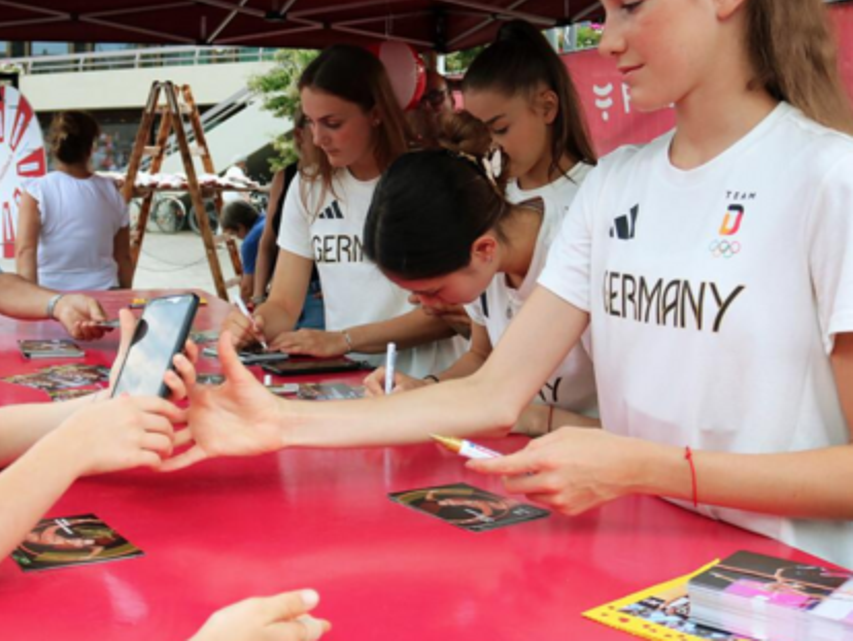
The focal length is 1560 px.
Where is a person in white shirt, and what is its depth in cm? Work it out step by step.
Pixel: (524, 128)
Endpoints: (479, 363), (532, 25)
Span in pixels = √((532 − 479)² + (363 − 25)²) = 342 px
Actual span ≈ 56.1 cm
Distance = focal length × actual span / span in pixels = 1560 × 56.1 / 342 = 255.9 cm
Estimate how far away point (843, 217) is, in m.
1.688
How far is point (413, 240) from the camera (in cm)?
212.6
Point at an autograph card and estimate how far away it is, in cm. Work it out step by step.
Pixel: (468, 508)
Endpoints: (390, 495), (544, 516)
Span in pixels = √((544 − 390)² + (516 − 495)²) = 155 px
Actual span ≈ 18.1 cm
Distance = focal length × actual span / span in pixels = 1560 × 18.1 / 155 = 182.2 cm
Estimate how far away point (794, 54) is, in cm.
178.2
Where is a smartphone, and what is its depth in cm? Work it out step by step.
Pixel: (314, 365)
Endpoints: (264, 367), (369, 365)
Span in pixels = √((369 − 264)² + (367 − 365)²) = 105 px
Actual span ≈ 17.1 cm
Distance = focal length × actual span / span in pixels = 1560 × 17.1 / 105 = 254.1 cm
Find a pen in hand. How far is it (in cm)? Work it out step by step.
Pixel: (464, 448)
Endpoints: (431, 437), (501, 456)
Span in pixels = √((501 − 431)² + (456 − 437)²) = 73 px
Actual span ≈ 8.0 cm
Distance = focal length × actual span / span in pixels = 1560 × 8.0 / 73 = 171.0 cm
